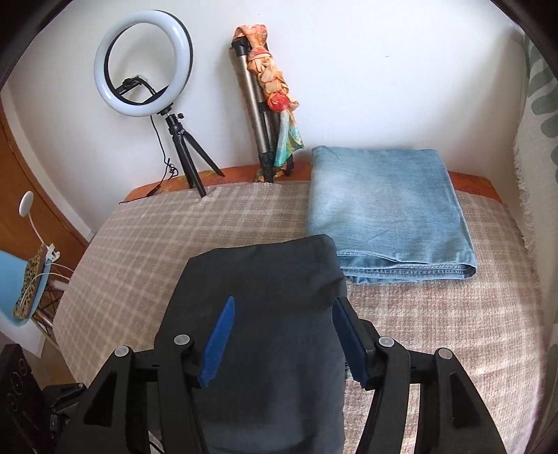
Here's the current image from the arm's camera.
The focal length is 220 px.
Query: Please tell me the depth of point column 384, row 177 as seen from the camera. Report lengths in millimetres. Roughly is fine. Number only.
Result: 314
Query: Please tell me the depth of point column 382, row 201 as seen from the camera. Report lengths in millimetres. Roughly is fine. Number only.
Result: 288
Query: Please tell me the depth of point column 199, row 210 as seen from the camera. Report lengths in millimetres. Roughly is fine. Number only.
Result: 429
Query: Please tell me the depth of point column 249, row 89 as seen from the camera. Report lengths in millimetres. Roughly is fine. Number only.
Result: 293
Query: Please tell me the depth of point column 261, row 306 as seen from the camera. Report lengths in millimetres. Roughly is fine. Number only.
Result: 209
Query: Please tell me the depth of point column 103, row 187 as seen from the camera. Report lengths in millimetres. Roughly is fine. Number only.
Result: 748
